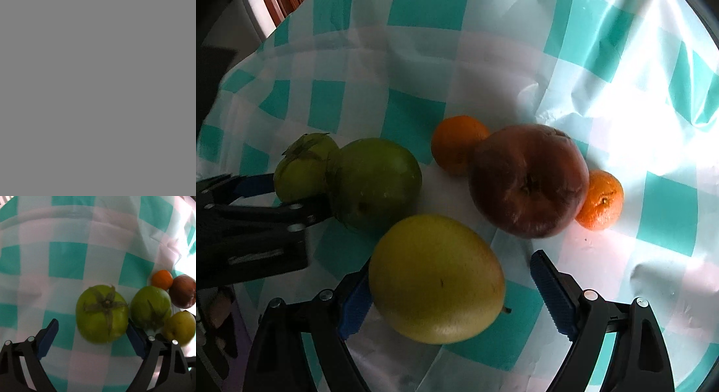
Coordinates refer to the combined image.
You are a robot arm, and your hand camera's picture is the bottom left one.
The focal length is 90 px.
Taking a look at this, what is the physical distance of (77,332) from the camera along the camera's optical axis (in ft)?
0.400

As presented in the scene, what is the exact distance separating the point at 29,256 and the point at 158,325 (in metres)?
0.198

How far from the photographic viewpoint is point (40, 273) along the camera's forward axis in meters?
0.124

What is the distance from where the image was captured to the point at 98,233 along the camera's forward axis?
0.330ft

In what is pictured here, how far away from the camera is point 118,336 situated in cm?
8.3

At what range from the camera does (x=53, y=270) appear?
0.126m

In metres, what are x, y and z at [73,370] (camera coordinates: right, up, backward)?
(-0.035, -0.115, -0.100)

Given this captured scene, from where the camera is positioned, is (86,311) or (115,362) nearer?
(86,311)

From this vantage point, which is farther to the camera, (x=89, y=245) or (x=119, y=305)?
(x=89, y=245)

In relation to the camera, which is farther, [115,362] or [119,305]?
[115,362]

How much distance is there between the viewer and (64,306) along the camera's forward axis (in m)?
0.133

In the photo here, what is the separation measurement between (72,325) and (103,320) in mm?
67

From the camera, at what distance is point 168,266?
0.132m

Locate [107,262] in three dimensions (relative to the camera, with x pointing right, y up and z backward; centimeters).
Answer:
(1.3, 4.6, -12.9)

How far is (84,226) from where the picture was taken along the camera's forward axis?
3.63 inches

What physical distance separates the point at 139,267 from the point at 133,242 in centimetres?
4.2

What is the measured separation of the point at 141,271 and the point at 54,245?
0.136 metres
